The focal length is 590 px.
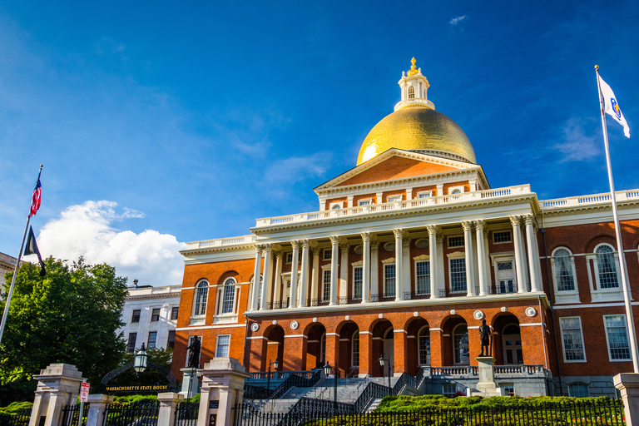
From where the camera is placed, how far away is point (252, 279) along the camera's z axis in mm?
52469

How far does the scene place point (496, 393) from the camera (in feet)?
107

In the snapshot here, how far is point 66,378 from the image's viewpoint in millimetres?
20641

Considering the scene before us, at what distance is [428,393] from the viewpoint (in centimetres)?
3653

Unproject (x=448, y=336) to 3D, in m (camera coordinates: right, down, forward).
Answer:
(9.34, 8.98, 42.66)

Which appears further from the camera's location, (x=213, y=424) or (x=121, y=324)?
(x=121, y=324)

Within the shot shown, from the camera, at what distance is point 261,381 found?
40.1 metres

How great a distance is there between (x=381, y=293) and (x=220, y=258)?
16537 mm

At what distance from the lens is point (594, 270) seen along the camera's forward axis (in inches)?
1624

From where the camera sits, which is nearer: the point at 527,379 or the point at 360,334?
the point at 527,379

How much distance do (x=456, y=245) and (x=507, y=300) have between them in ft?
23.6

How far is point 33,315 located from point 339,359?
2231cm

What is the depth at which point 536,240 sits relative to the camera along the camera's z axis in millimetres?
41156

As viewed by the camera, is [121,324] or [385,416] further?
[121,324]

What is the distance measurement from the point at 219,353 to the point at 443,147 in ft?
88.2

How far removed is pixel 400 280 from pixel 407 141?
1563cm

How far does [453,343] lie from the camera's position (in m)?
42.9

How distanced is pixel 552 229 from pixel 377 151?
1782 centimetres

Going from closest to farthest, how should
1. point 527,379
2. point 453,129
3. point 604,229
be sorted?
point 527,379
point 604,229
point 453,129

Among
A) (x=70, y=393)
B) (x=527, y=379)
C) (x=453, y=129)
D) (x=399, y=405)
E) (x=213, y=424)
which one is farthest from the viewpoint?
(x=453, y=129)

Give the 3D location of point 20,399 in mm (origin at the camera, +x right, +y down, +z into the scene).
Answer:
(-22801, 14239, 44750)

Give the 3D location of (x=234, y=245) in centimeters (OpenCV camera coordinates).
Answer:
(-779, 300, 5366)

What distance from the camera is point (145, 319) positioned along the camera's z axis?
70.1m
